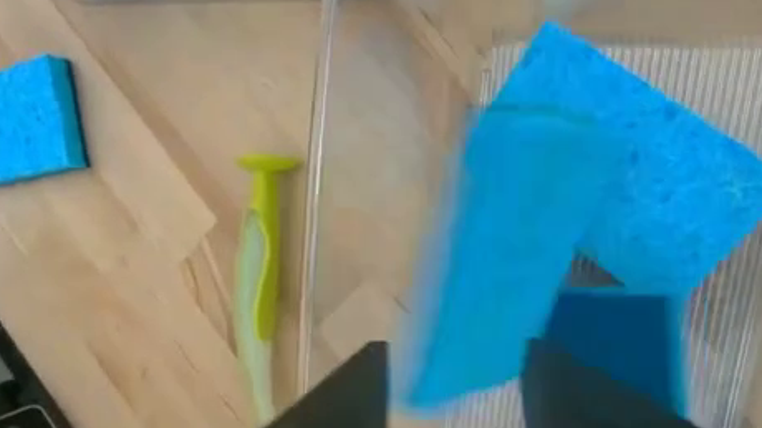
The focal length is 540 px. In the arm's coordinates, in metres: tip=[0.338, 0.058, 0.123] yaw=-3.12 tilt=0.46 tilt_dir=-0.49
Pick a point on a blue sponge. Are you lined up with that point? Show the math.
Blue sponge: pixel (9, 110)
Spot straight below the gripper: (557, 273)
Error right in the image ≈ -0.317 m
Error up in the image ≈ 0.084 m
Image right, in the arm's axes = (cos(yaw), sin(yaw)) = (cos(-3.12), sin(-3.12)) = (-1.000, -0.022)
Image up, in the arm's axes = (-sin(yaw), cos(yaw)) = (0.022, -1.000)
Move = error right × image right + error up × image up = -0.317 × (-1.000, -0.022) + 0.084 × (0.022, -1.000) = (0.319, -0.077) m
New position = tip + move = (0.338, 0.058) + (0.319, -0.077) = (0.657, -0.019) m
Distance to move = √(0.319² + (-0.077)²) = 0.328 m
Lined up (within 0.02 m)? 0.328 ≥ 0.02, so no
